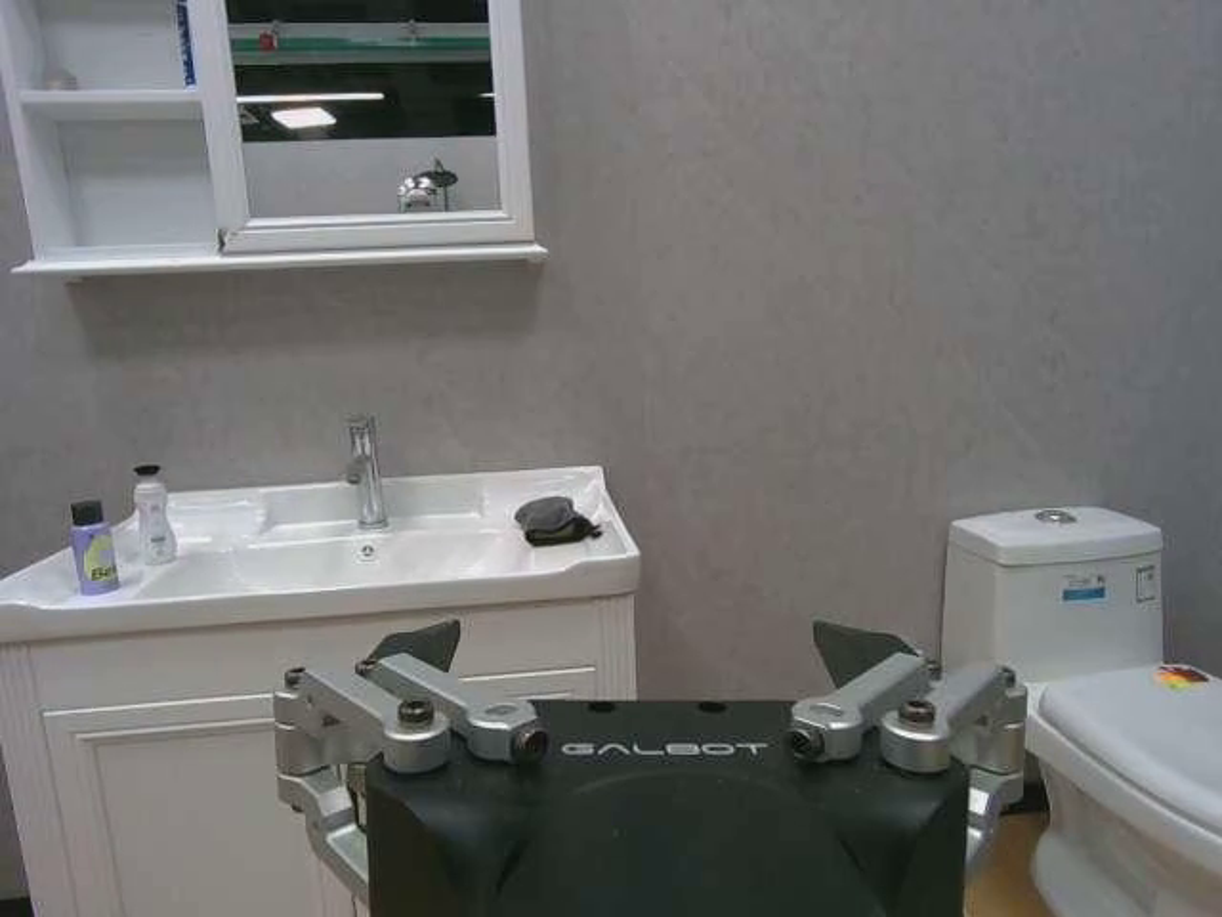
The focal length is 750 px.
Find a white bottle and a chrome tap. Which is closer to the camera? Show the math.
White bottle: at (159, 545), depth ≈ 110.3 cm
Chrome tap: at (363, 476), depth ≈ 125.3 cm
Depths: 110.3 < 125.3
Closer to the camera: white bottle
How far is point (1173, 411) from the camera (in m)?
1.474
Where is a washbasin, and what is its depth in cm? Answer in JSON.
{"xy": [264, 553], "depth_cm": 121.2}
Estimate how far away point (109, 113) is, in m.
1.154
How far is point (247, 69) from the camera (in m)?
1.111
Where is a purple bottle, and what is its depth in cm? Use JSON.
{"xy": [90, 530], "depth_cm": 97.2}
